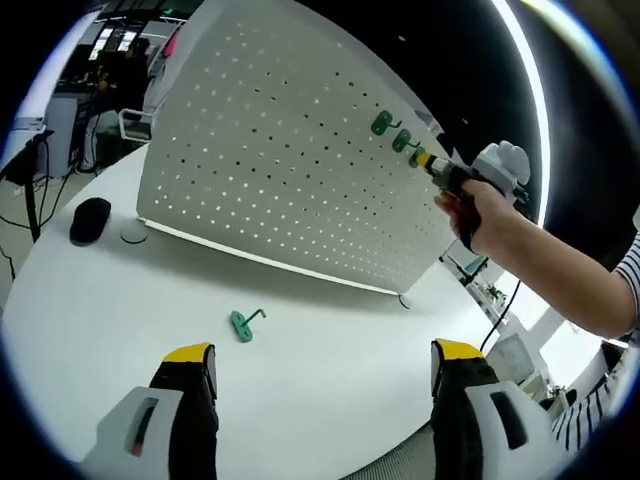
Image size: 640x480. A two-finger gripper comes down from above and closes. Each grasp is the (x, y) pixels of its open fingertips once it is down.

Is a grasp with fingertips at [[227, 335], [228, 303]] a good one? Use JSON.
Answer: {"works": false, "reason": "slips"}

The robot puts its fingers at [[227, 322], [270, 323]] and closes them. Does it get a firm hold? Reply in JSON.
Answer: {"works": true}

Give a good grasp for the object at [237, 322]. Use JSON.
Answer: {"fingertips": [[234, 329], [260, 314]]}

